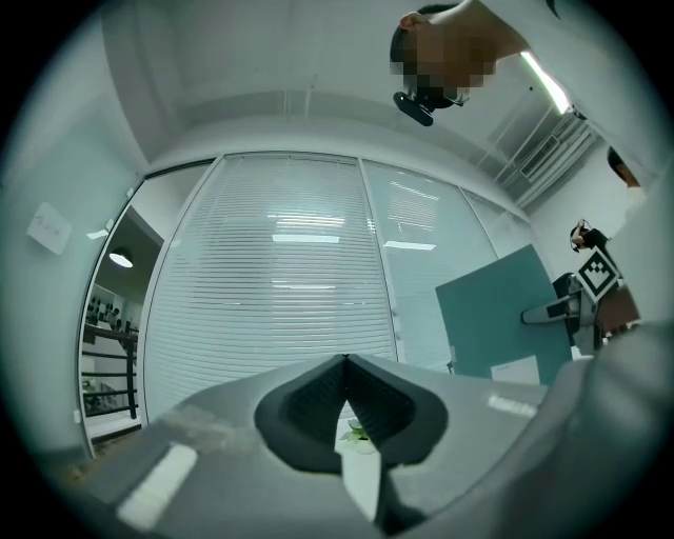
Measured from the camera, point (332,235) is 75.0 centimetres away.
Along the camera's viewing axis, point (411,219) is 89.6 centimetres out.
From point (411,219) to point (355,277) it is 54.8 centimetres.
Of point (355,277) and point (486,258), the one farther from the camera is point (486,258).
Taking point (220,317) as the reference, point (371,259) is farther away by 22.4 centimetres.
